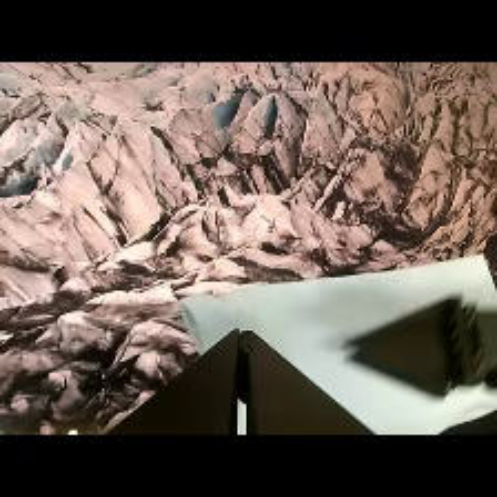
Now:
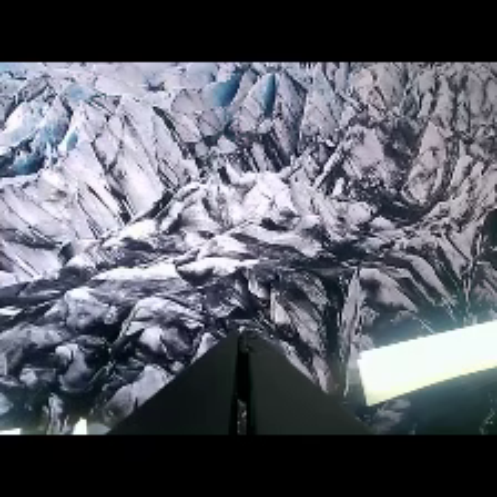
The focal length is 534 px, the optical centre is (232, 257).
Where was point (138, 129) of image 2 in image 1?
[136, 150]
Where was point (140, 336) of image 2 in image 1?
[136, 362]
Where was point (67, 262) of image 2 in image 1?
[61, 286]
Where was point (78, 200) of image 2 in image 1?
[74, 223]
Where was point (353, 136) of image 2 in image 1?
[355, 158]
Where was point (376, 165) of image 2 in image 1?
[376, 188]
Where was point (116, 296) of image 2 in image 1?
[111, 320]
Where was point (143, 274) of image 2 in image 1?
[138, 298]
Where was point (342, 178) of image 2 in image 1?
[343, 201]
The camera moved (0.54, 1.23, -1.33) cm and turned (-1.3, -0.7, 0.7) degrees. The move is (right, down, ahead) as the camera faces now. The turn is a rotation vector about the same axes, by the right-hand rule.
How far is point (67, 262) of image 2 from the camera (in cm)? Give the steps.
Same point in image 1: (61, 286)
Lens distortion: small
With the camera's turn undone = (61, 286) rotated by (1.3, 0.7, -0.7) degrees = (69, 276)
Shift in y = 276 − 262 = 14 px
Pixels from centre = 276 − 257 = 19 px
Depth = (focal length × move down − pixels from centre × move ahead) / shift = (534 × 1.23 − 19 × (-1.33)) / 14 = (656.82 − (-25.27)) / 14 = 682.09 / 14 = 48.7 cm
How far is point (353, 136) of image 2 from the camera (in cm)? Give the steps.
Same point in image 1: (355, 158)
Lens distortion: small
With the camera's turn undone = (355, 158) rotated by (1.3, 0.7, -0.7) degrees = (361, 144)
Shift in x = 361 − 353 = 8 px, too small to triangulate
Depth by eye ≈ 61.0 cm
